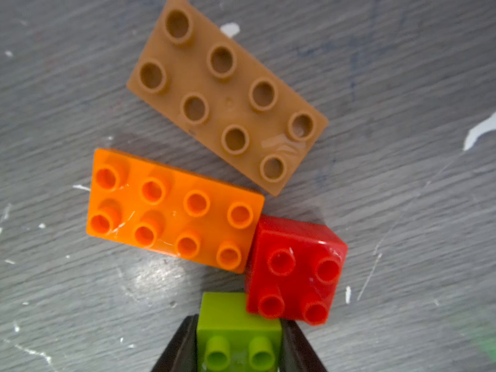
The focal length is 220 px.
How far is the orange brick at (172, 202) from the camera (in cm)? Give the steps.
True size ~ 3.0 cm
Opposite edges: (160, 253), (181, 170)
Size in pixels = sqrt((181 - 160)**2 + (253 - 170)**2) = 86 px
Distance = focal length * true size / size in pixels = 220 * 3.0 / 86 = 7.7 cm
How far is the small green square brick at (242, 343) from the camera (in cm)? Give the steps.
True size ~ 3.1 cm
Opposite edges: (197, 343), (282, 343)
Size in pixels = 282 - 197 = 85 px
Distance = focal length * true size / size in pixels = 220 * 3.1 / 85 = 8.0 cm
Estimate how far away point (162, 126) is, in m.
0.083
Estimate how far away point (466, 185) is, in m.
0.089
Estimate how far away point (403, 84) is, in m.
0.080
